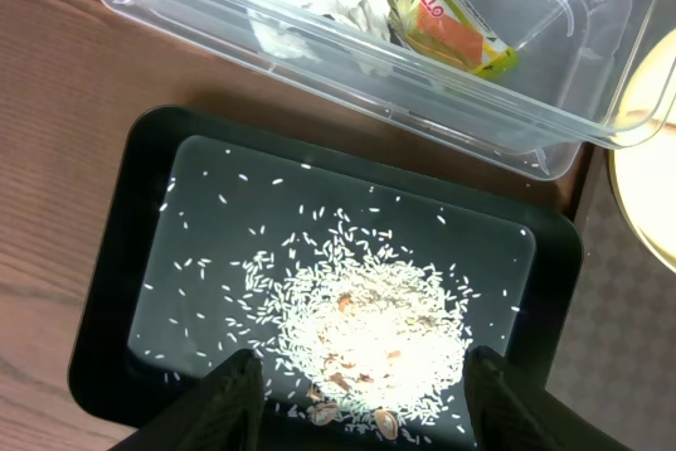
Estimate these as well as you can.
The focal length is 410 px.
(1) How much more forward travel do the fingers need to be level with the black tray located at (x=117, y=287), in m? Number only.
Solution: 0.142
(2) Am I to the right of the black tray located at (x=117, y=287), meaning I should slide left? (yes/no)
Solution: yes
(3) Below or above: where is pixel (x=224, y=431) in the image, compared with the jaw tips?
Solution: below
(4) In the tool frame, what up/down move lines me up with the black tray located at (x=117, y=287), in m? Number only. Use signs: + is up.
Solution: -0.077
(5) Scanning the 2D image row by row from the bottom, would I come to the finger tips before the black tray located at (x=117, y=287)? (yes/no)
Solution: yes
